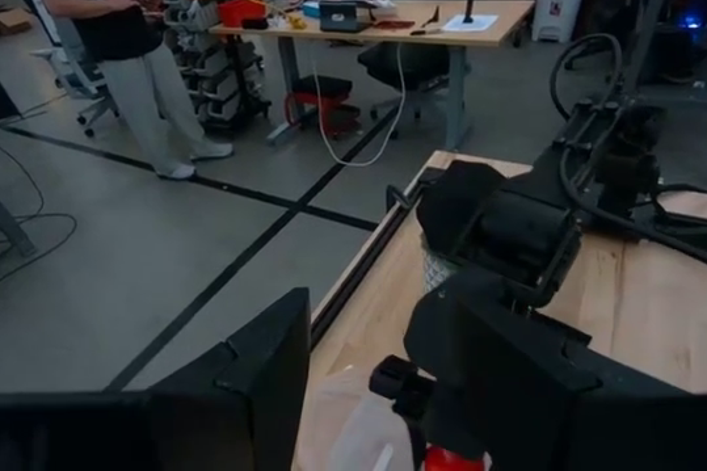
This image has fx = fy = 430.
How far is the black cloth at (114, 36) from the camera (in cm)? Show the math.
True size ~ 36.1 cm
Endpoints: (84, 43), (152, 28)
Size in the image = sqrt((152 - 84)**2 + (43 - 28)**2) = 70 px
Depth = focal length * true size / size in the image = 430 * 36.1 / 70 = 221.8 cm
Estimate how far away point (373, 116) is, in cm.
333.3
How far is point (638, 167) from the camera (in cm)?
66.0
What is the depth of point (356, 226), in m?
2.305
